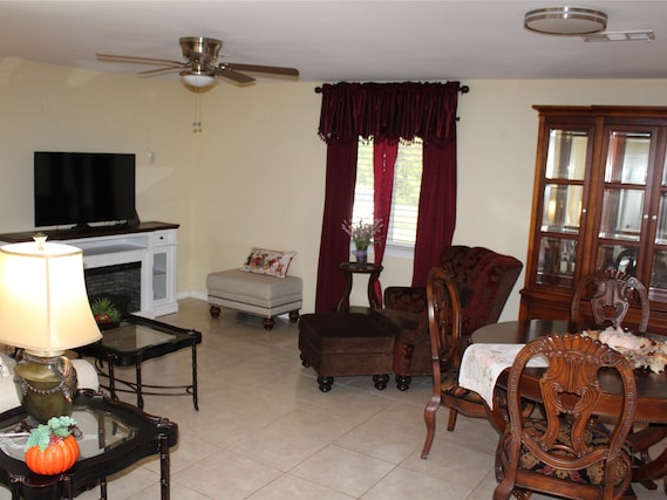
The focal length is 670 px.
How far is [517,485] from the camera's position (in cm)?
282

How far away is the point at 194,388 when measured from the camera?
4.32 m

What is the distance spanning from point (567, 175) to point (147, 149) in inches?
159

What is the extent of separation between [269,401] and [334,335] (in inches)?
25.2

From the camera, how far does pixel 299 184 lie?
6.60 meters

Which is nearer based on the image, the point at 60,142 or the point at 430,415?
the point at 430,415

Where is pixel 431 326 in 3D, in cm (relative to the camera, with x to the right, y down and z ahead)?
(53, 41, 360)

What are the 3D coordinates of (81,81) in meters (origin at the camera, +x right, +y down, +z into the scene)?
(-2.28, -1.53, 6.00)

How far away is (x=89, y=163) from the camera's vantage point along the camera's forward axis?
5992 millimetres

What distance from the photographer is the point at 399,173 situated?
20.1ft

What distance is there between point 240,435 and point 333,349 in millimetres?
965

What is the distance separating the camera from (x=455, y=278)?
17.4ft

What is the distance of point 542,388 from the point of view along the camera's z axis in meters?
2.64

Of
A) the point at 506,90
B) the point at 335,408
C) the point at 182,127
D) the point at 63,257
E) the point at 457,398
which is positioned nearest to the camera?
the point at 63,257

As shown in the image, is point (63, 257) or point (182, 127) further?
point (182, 127)

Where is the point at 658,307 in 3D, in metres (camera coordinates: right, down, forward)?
(2.25, 0.40, 4.68)

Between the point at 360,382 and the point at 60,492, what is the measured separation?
3020 mm

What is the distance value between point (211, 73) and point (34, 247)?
79.4 inches

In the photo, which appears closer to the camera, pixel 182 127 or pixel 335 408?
pixel 335 408

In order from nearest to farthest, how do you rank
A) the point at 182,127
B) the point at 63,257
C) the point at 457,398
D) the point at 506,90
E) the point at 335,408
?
the point at 63,257
the point at 457,398
the point at 335,408
the point at 506,90
the point at 182,127

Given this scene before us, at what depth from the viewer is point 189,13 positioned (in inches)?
134

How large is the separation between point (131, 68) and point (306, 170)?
6.09 ft

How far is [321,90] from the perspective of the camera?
6194mm
